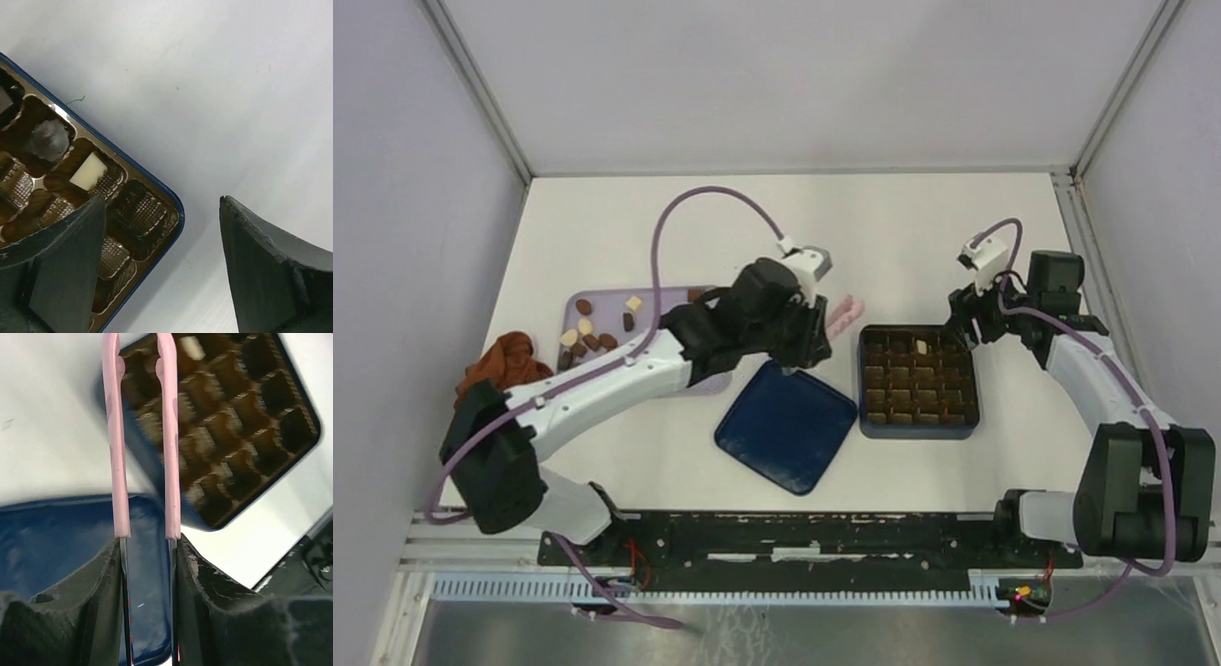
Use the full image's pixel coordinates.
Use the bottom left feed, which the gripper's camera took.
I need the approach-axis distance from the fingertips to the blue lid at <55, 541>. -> 7.1 centimeters
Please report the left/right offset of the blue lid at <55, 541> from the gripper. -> Left by 9.1 centimeters
